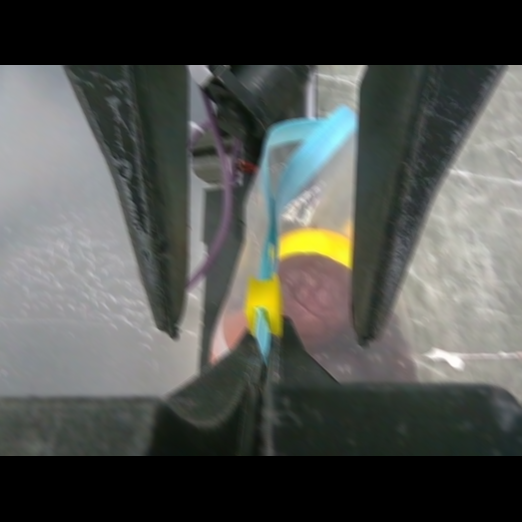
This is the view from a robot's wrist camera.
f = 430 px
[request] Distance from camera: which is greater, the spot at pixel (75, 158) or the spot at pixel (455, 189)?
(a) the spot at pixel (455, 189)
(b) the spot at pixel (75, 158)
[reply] b
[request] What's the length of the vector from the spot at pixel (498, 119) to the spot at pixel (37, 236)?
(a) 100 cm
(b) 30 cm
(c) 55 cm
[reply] c
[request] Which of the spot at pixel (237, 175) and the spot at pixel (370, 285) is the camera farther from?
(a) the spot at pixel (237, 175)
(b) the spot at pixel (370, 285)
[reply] a
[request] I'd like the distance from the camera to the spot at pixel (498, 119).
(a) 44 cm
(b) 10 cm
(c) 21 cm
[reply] a
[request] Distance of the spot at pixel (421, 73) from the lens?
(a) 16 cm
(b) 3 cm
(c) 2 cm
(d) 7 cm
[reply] d
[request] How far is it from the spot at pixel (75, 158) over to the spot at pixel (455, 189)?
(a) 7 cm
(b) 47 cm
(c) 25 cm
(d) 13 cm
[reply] b
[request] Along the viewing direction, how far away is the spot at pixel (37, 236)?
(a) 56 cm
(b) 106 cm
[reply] a
